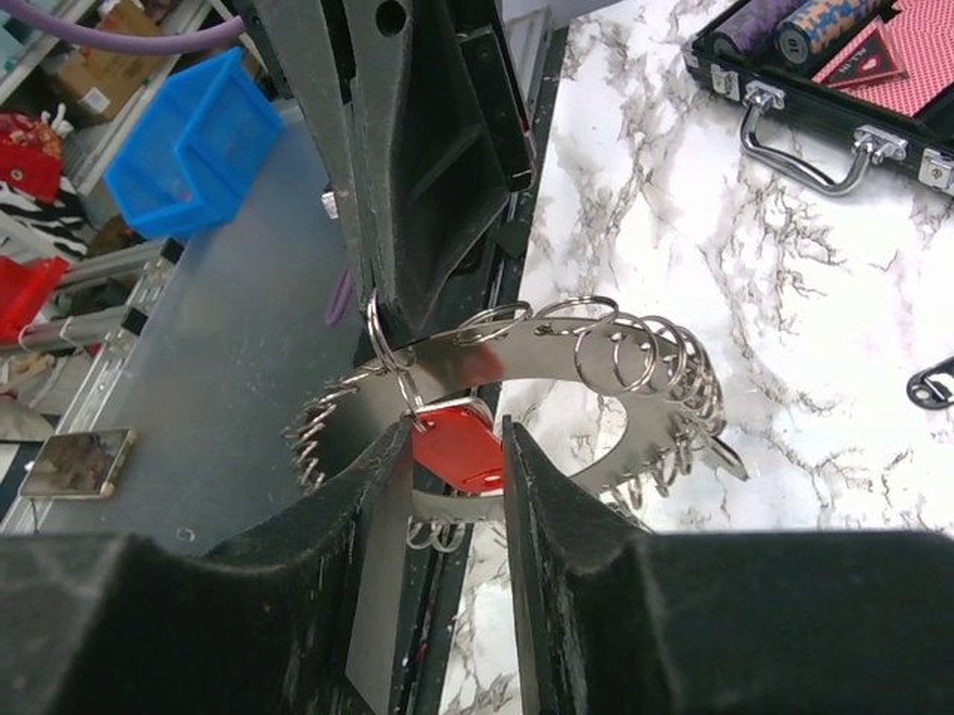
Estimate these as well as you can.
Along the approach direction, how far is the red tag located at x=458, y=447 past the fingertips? 0.006 m.
